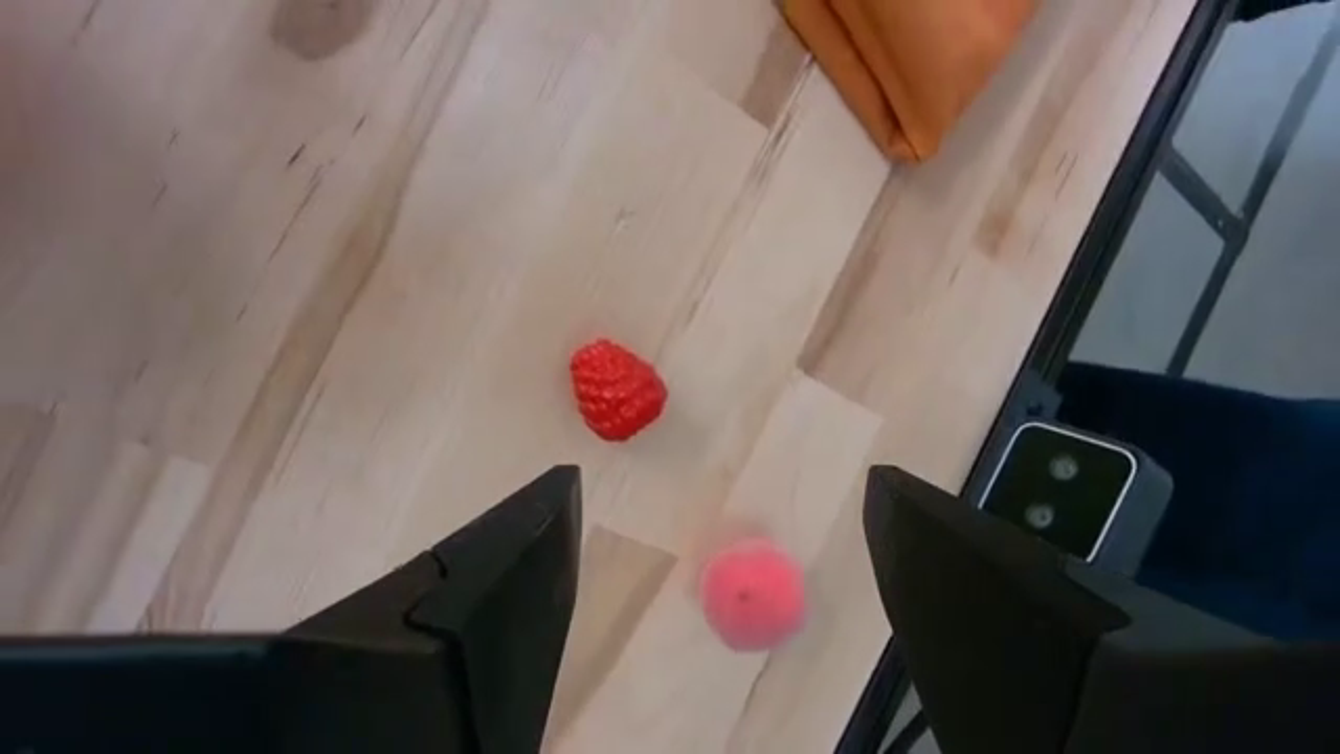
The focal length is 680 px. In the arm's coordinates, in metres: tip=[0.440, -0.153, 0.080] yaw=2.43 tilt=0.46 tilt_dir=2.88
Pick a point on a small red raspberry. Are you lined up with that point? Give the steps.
Small red raspberry: pixel (616, 380)
Where the gripper would land: (594, 414)
Error right in the image: about 0.006 m
Error up in the image: about 0.009 m
Image right, in the arm's axes = (cos(yaw), sin(yaw)) = (cos(2.43), sin(2.43)) = (-0.757, 0.653)
Image up, in the arm's axes = (-sin(yaw), cos(yaw)) = (-0.653, -0.757)
Move = error right * image right + error up * image up = 0.006 * (-0.757, 0.653) + 0.009 * (-0.653, -0.757) = (-0.010, -0.003) m
Target = tip + move = (0.440, -0.153) + (-0.010, -0.003) = (0.430, -0.156) m
Length of the move = sqrt((-0.010)^2 + (-0.003)^2) = 0.010 m
Lined up (within 0.02 m)? 0.010 < 0.02, so yes
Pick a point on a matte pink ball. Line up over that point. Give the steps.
Matte pink ball: pixel (750, 587)
Where the gripper would land: (594, 414)
Error right in the image: about 0.045 m
Error up in the image: about -0.055 m
Image right, in the arm's axes = (cos(yaw), sin(yaw)) = (cos(2.43), sin(2.43)) = (-0.757, 0.653)
Image up, in the arm's axes = (-sin(yaw), cos(yaw)) = (-0.653, -0.757)
Move = error right * image right + error up * image up = 0.045 * (-0.757, 0.653) + (-0.055) * (-0.653, -0.757) = (0.002, 0.071) m
Target = tip + move = (0.440, -0.153) + (0.002, 0.071) = (0.442, -0.082) m
Length of the move = sqrt(0.002^2 + 0.071^2) = 0.071 m
Already lined up (within 0.02 m)? 0.071 >= 0.02, so no
